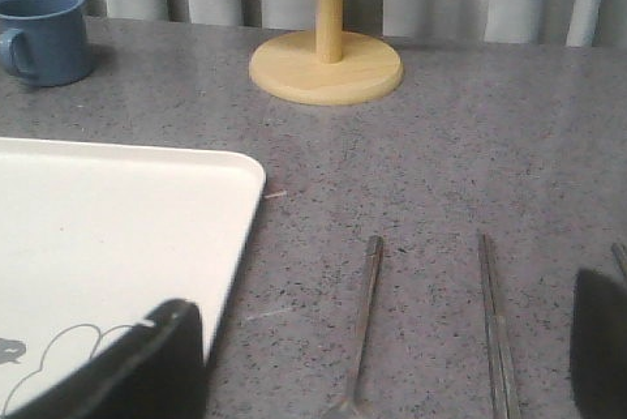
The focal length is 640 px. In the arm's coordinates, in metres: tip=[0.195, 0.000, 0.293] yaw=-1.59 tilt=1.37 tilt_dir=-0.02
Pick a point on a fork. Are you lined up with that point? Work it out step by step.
Fork: at (355, 363)
Going straight down, the gripper lands: below the image
Gap right in the image ≈ -0.019 m
Gap up in the image ≈ 0.149 m
Image right, in the arm's axes = (cos(yaw), sin(yaw)) = (cos(-1.59), sin(-1.59)) = (-0.019, -1.000)
Image up, in the arm's axes = (-sin(yaw), cos(yaw)) = (1.000, -0.019)
Move = gap right * image right + gap up * image up = -0.019 * (-0.019, -1.000) + 0.149 * (1.000, -0.019) = (0.149, 0.016) m
Goal = tip + move = (0.195, 0.000) + (0.149, 0.016) = (0.344, 0.016) m
Distance to move = sqrt(0.149^2 + 0.016^2) = 0.150 m
Lined up (within 0.02 m)? 0.150 >= 0.02, so no
